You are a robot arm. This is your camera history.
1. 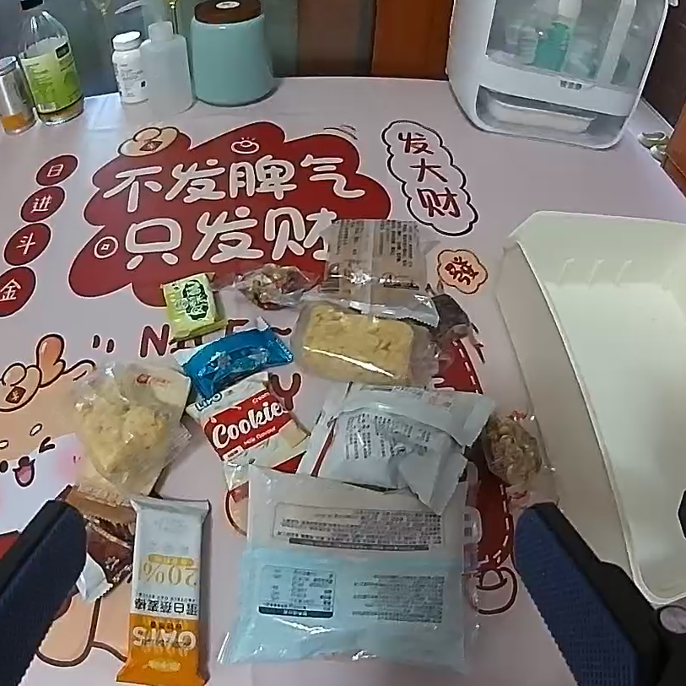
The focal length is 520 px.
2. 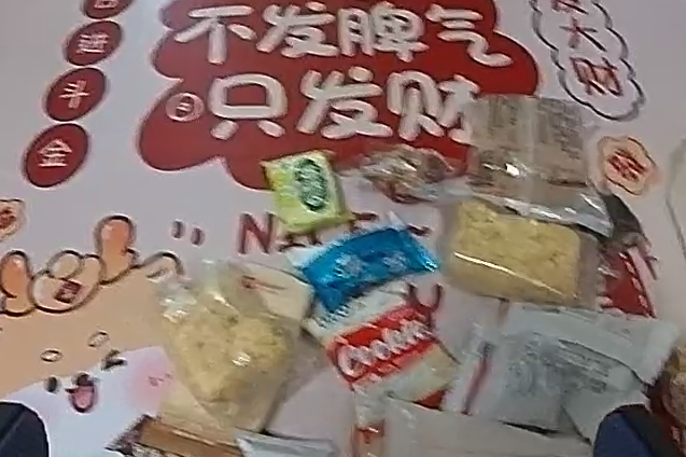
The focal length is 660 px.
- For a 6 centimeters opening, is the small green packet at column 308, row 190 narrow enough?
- yes
